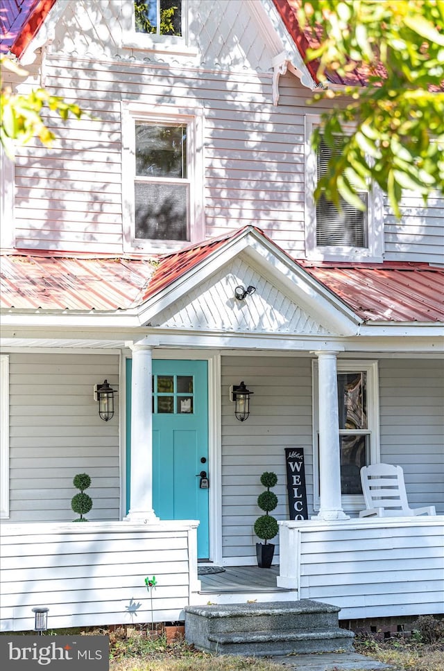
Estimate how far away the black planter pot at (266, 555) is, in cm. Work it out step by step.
Edges: (265, 543), (265, 568)
Real size ≈ 28.4 cm
Size in the image = 568 − 543 = 25 px
Focal length ≈ 960 px
Depth = focal length × real size / size in the image = 960 × 28.4 / 25 = 1090.6 cm
